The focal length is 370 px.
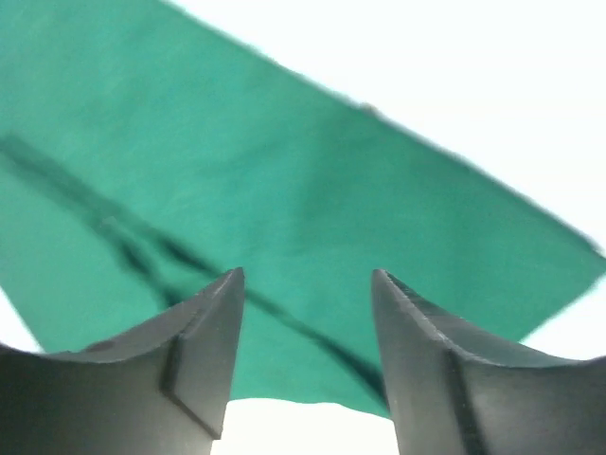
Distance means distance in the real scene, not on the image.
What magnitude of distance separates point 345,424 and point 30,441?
0.342m

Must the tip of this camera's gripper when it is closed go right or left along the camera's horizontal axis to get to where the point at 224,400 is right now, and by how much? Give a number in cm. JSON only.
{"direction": "left", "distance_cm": 2.6}

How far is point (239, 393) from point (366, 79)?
326 mm

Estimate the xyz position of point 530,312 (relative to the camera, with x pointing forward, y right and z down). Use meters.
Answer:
(0.218, 0.130, 0.047)

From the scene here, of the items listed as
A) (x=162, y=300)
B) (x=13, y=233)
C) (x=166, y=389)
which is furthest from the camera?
(x=13, y=233)

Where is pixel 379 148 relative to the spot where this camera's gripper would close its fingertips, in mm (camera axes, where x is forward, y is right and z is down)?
(54, 39, -64)

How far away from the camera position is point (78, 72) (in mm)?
244

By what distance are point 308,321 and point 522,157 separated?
0.184 metres

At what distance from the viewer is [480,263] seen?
21.5 centimetres

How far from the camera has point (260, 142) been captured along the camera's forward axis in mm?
227

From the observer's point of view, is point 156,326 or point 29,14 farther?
point 29,14

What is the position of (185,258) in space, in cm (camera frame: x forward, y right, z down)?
(30.2, -10.2, 2.0)

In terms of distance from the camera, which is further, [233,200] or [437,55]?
[233,200]

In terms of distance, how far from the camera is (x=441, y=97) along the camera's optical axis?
0.180 metres

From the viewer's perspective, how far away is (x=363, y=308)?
0.861 ft

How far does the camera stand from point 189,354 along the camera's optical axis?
0.083 m

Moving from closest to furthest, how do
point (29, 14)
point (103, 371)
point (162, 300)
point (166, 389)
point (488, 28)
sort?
point (103, 371) < point (166, 389) < point (488, 28) < point (29, 14) < point (162, 300)

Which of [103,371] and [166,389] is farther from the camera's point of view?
[166,389]

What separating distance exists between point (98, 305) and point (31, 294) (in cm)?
9.6

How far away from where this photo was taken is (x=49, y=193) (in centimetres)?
32.1

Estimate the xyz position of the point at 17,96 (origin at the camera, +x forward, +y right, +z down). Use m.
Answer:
(0.275, -0.219, -0.102)

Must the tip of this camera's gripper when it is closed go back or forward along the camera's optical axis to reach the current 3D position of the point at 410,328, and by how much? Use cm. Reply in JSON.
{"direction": "back", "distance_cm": 5.7}

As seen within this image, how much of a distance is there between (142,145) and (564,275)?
0.905ft

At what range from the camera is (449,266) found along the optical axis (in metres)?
0.223

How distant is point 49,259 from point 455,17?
38.8 centimetres

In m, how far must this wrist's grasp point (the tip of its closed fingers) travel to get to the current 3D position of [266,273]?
0.134

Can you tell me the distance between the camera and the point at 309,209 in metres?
0.238
